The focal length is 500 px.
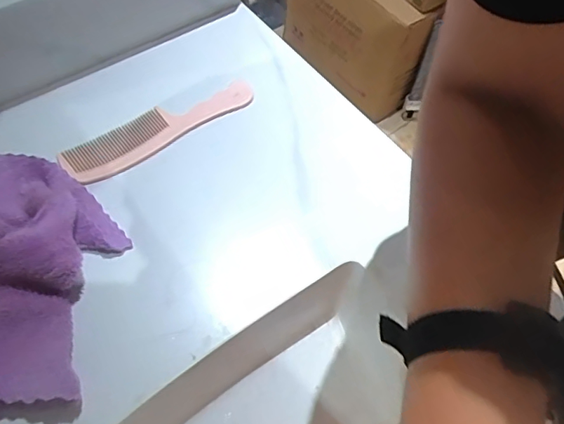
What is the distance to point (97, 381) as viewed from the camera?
0.387m

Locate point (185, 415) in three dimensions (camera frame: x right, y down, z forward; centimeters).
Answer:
(-8.4, 17.8, 43.4)

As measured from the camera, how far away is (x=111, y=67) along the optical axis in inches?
21.79

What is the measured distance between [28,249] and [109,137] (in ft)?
0.526

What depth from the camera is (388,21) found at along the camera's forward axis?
1359mm

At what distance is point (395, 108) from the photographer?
155.8 centimetres

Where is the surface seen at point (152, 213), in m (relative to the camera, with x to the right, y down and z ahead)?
(-0.123, 0.002, 0.470)

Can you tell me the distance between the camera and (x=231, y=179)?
0.518 meters

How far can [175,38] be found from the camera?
1.959 ft

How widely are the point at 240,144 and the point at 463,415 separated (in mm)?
366

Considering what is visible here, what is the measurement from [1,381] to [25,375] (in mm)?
17

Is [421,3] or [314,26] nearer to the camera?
[421,3]

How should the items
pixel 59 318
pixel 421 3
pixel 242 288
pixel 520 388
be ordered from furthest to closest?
pixel 421 3
pixel 242 288
pixel 59 318
pixel 520 388

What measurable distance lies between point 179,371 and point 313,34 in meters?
1.308

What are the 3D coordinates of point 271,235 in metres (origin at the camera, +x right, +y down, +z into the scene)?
(-0.011, 0.023, 0.482)

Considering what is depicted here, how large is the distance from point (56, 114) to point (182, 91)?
0.452 ft

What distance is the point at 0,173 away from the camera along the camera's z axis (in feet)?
1.511

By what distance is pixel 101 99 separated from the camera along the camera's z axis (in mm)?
554

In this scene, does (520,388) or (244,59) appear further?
(244,59)

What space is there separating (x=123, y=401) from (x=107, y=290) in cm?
9.5

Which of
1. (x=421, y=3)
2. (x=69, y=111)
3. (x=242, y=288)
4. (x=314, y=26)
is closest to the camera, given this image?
(x=242, y=288)

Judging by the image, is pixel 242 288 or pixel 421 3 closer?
pixel 242 288

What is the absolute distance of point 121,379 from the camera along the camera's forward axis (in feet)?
1.281
